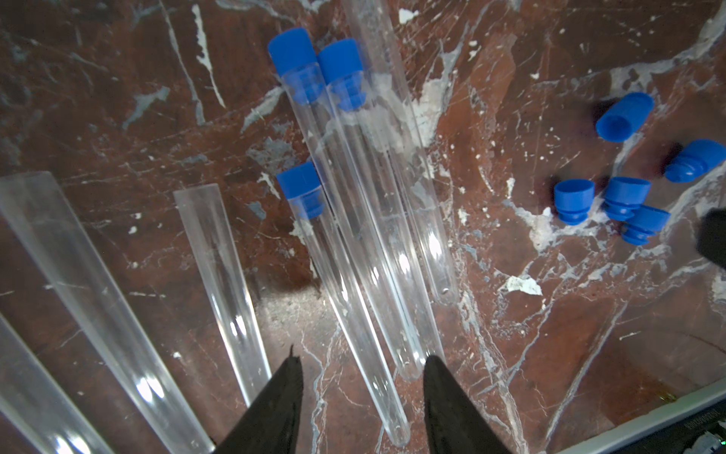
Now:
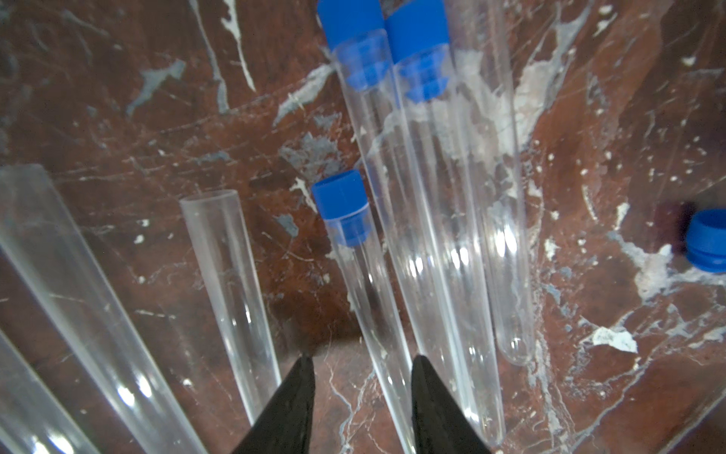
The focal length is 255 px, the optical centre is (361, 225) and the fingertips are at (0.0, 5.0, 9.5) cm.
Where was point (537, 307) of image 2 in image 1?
[460, 263]
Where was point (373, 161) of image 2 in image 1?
[320, 156]
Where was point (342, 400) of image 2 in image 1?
[314, 359]
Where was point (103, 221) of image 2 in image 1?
[101, 216]
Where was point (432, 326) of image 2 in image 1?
[379, 286]
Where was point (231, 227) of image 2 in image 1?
[214, 213]
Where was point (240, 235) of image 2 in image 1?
[222, 220]
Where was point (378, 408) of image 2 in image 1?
[345, 362]
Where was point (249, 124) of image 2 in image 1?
[222, 132]
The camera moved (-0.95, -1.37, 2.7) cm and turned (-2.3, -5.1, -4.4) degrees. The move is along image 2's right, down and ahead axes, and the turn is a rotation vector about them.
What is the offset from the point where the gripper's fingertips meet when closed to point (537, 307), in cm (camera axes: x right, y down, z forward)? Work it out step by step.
Match in image 1: (460, 263)
Lens distortion: small
Without the rotation = (460, 263) rotated by (2.3, 5.1, 4.4) degrees = (483, 262)
Disparity in x = 483 − 537 = -54 px
Pixels from centre = 483 − 361 = 122 px
Depth = (focal length × move right − pixels from centre × move ahead) / disparity = (255 × (-0.95) − 122 × 2.7) / (-54) = (-242.25 − 329.4) / (-54) = -571.65 / (-54) = 10.6 cm
Right of the camera ≈ 7.3 cm
Down from the camera ≈ 3.2 cm
Offset = (right, down, depth) − fingertips = (7.3, 3.2, 10.6) − (0.0, 5.0, 9.5) = (7.3, -1.8, 1.1) cm
Would the fingertips close on that exact spot? no
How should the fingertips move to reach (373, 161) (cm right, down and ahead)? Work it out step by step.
Match in image 1: (320, 156)
Lens distortion: small
Without the rotation = (320, 156) rotated by (2.3, 5.1, 4.4) degrees = (348, 144)
Disparity in x = 348 − 373 = -25 px
Pixels from centre = 348 − 361 = -13 px
Depth = (focal length × move right − pixels from centre × move ahead) / disparity = (255 × (-0.95) − (-13) × 2.7) / (-25) = (-242.25 − (-35.1)) / (-25) = -207.15 / (-25) = 8.3 cm
Right of the camera = (x − centre x) × depth / focal length = (373 − 361) × 8.3 / 255 = 0.4 cm
Down from the camera = (y − centre y) × depth / focal length = (161 − 225) × 8.3 / 255 = -2.1 cm
Offset = (right, down, depth) − fingertips = (0.4, -2.1, 8.3) − (0.0, 5.0, 9.5) = (0.4, -7.1, -1.2) cm
Would the fingertips close on that exact spot? no
